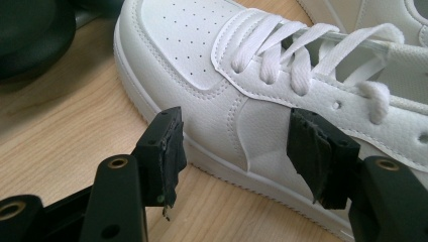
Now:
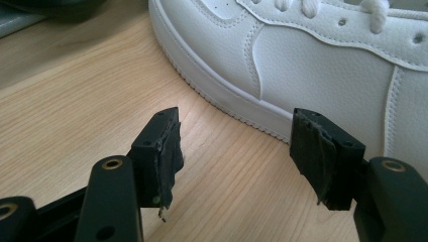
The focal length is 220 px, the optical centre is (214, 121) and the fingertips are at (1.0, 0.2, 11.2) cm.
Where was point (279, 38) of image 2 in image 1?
[266, 114]
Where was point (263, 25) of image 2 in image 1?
[248, 99]
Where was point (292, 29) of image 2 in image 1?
[280, 106]
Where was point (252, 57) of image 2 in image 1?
[237, 133]
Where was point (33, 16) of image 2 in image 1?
out of view
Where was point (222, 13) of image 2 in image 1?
[199, 81]
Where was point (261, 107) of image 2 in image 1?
[249, 178]
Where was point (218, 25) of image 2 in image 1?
[195, 96]
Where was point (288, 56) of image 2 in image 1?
[276, 133]
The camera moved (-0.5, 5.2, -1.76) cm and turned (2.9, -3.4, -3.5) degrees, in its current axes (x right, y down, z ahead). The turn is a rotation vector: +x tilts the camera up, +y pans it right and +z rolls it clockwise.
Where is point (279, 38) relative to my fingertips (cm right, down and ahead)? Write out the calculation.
In image 1: (266, 114)
Lens distortion: small
Without the rotation = (266, 114) rotated by (-2.9, 3.4, 3.5) degrees = (280, 129)
Parallax in y = 129 - 38 = 91 px
Pixels from centre = 129 - 121 = 8 px
Depth = (focal length · move down - pixels from centre · move ahead) / parallax = (220 · 5.2 - 8 · (-1.76)) / 91 = (1144 - (-14.08)) / 91 = 1158.08 / 91 = 12.7 cm
Right of the camera = (x - centre x) · depth / focal length = (279 - 214) · 12.7 / 220 = 3.8 cm
Down from the camera = (y - centre y) · depth / focal length = (38 - 121) · 12.7 / 220 = -4.8 cm
Offset = (right, down, depth) - fingertips = (3.8, -4.8, 12.7) - (1.0, 0.2, 11.2) = (2.8, -5.0, 1.5) cm
Between the fingers? no
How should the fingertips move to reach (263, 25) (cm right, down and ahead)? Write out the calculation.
In image 1: (248, 99)
Lens distortion: small
Without the rotation = (248, 99) rotated by (-2.9, 3.4, 3.5) degrees = (262, 113)
Parallax in y = 113 - 25 = 88 px
Pixels from centre = 113 - 121 = -8 px
Depth = (focal length · move down - pixels from centre · move ahead) / parallax = (220 · 5.2 - (-8) · (-1.76)) / 88 = (1144 - 14.08) / 88 = 1129.92 / 88 = 12.8 cm
Right of the camera = (x - centre x) · depth / focal length = (263 - 214) · 12.8 / 220 = 2.9 cm
Down from the camera = (y - centre y) · depth / focal length = (25 - 121) · 12.8 / 220 = -5.6 cm
Offset = (right, down, depth) - fingertips = (2.9, -5.6, 12.8) - (1.0, 0.2, 11.2) = (1.9, -5.8, 1.6) cm
Between the fingers? no
